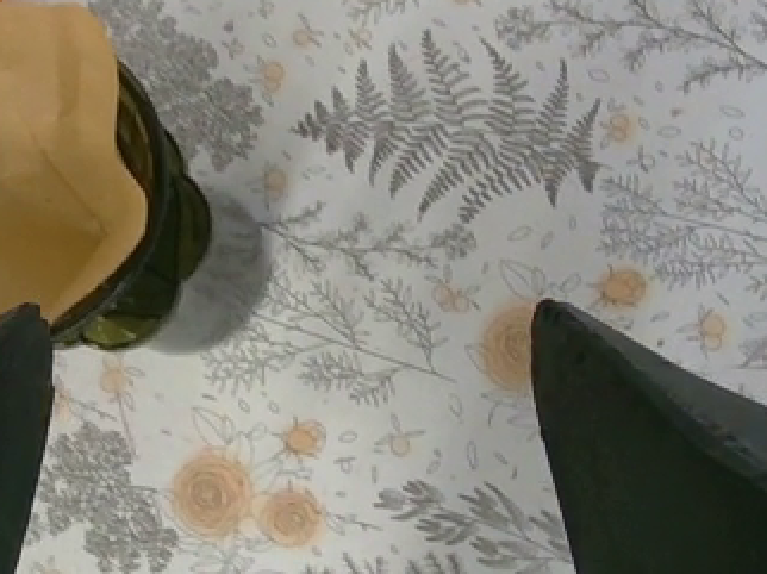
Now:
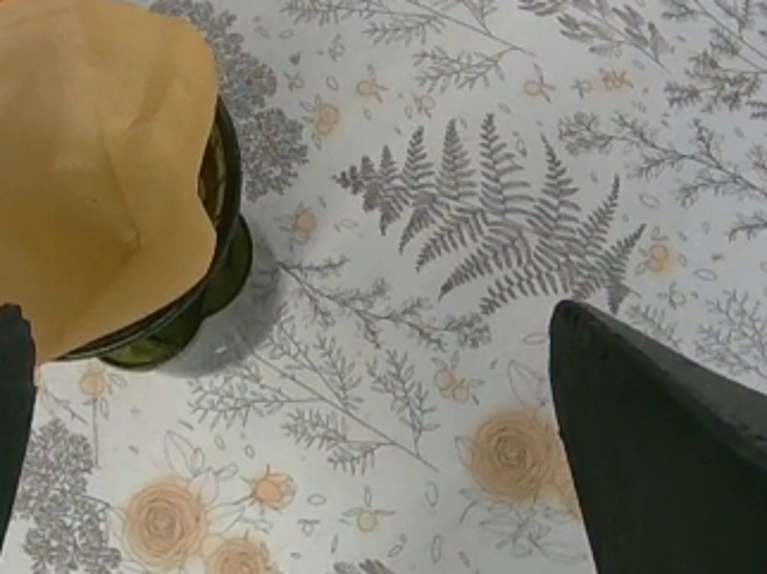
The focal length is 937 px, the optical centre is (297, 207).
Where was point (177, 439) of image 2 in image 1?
[204, 413]
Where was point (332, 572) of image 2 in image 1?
[378, 501]
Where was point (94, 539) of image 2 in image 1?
[148, 525]
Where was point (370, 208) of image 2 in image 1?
[333, 150]
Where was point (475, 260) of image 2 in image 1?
[444, 174]
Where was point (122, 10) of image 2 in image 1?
[14, 10]
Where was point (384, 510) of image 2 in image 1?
[414, 431]
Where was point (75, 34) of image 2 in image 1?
out of view
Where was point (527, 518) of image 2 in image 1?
hidden
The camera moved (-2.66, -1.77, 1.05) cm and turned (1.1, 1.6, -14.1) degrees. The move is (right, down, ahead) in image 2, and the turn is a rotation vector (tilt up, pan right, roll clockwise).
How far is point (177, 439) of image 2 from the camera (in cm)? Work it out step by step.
Match in image 1: (204, 413)
Lens distortion: small
Corrected for the turn = (204, 413) rotated by (-1.1, -1.6, 14.1) degrees = (127, 400)
Disparity in x = 127 - 177 = -50 px
Pixels from centre = 127 - 297 = -170 px
Depth = (focal length · move right - pixels from centre · move ahead) / disparity = (937 · (-2.66) - (-170) · 1.05) / (-50) = (-2492.42 - (-178.5)) / (-50) = -2313.92 / (-50) = 46.3 cm
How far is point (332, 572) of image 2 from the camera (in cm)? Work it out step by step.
Match in image 1: (378, 501)
Lens distortion: small
Corrected for the turn = (378, 501) rotated by (-1.1, -1.6, 14.1) degrees = (276, 528)
Disparity in x = 276 - 332 = -56 px
Pixels from centre = 276 - 297 = -21 px
Depth = (focal length · move right - pixels from centre · move ahead) / disparity = (937 · (-2.66) - (-21) · 1.05) / (-56) = (-2492.42 - (-22.05)) / (-56) = -2470.37 / (-56) = 44.1 cm
